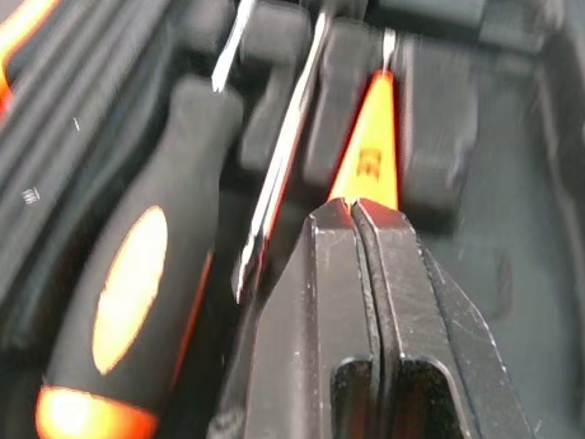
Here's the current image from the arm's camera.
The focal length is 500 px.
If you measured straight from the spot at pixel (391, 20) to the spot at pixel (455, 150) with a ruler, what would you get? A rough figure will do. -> 6 cm
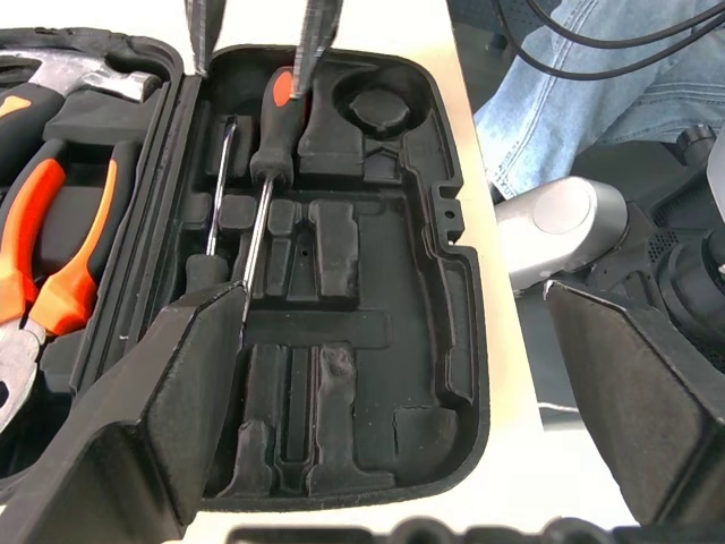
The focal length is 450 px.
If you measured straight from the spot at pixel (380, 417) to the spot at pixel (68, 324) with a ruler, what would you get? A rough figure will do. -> 13 cm
